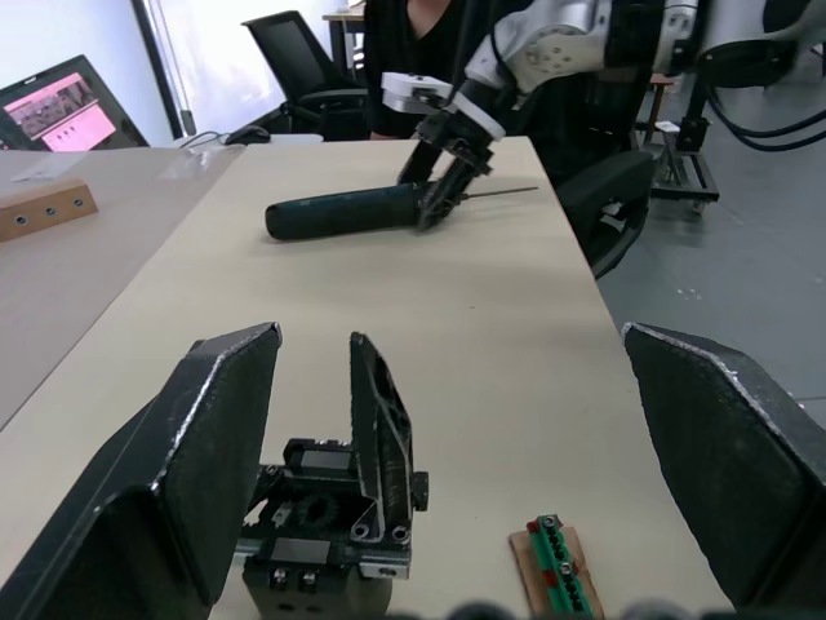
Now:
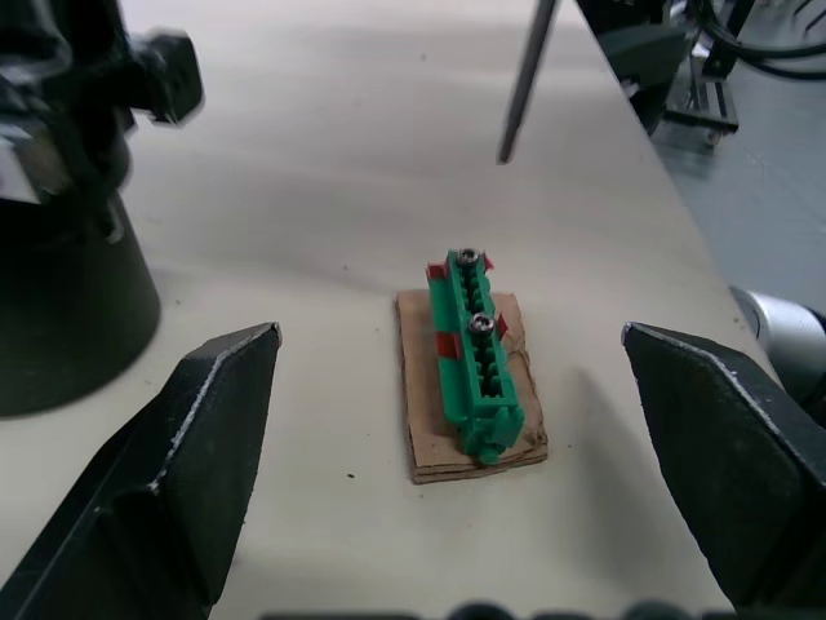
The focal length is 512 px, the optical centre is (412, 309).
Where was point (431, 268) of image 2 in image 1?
[529, 524]
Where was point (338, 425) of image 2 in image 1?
out of view
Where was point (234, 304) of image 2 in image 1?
[424, 554]
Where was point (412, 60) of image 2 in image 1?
[465, 313]
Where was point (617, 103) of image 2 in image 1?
[610, 336]
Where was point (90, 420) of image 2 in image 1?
out of view
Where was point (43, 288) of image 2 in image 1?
[374, 590]
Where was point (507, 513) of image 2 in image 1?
out of view
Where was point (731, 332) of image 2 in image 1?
hidden
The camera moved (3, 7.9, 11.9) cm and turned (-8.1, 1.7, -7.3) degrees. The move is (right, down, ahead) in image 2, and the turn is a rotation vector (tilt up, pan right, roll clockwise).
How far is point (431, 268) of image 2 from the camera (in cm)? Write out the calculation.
Match in image 1: (529, 524)
Lens distortion: small
Corrected for the turn = (529, 524) rotated by (8.1, -1.7, 7.3) degrees = (486, 454)
Disparity in y = 454 − 268 = 186 px
Pixels from centre = 454 − 309 = 145 px
Depth = (focal length × move down − pixels from centre × move ahead) / disparity = (512 × 7.9 − 145 × 11.9) / 186 = (4044.8 − 1725.5) / 186 = 2319.3 / 186 = 12.5 cm
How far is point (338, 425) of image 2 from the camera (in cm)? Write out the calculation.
Match in image 1: out of view, so can't triangulate
Depth by eye ≈ 10.5 cm
